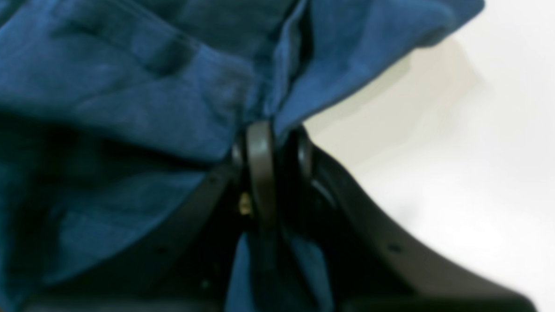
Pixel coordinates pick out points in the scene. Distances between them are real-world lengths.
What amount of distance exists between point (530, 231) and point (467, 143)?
4.1 cm

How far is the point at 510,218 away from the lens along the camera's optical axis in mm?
95

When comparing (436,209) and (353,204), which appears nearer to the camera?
(353,204)

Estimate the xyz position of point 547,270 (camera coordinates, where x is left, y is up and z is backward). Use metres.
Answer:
(-0.102, -0.043, -0.093)

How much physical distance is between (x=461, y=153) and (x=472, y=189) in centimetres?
1.5

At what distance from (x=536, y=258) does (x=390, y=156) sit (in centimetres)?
6.6

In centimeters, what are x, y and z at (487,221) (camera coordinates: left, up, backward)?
(-8.1, -2.5, -9.6)

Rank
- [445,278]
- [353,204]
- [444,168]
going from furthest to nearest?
[444,168], [353,204], [445,278]

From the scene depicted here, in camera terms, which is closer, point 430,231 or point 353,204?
point 353,204

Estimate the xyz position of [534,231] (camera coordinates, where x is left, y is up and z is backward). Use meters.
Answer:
(-0.096, -0.028, -0.093)

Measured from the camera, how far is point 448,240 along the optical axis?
99mm

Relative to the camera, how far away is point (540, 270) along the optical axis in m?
0.093

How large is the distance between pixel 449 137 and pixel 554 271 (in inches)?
2.52

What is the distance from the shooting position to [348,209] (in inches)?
2.73

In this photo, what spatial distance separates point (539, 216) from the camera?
0.303 ft

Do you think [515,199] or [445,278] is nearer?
[445,278]

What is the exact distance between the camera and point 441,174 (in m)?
0.098

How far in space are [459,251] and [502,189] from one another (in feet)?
0.094

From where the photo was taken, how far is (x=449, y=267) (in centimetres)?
5.1

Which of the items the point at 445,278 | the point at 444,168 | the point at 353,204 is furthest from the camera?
the point at 444,168

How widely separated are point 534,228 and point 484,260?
0.021 metres

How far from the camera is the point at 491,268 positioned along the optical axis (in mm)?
97

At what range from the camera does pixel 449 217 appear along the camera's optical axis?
3.89 inches
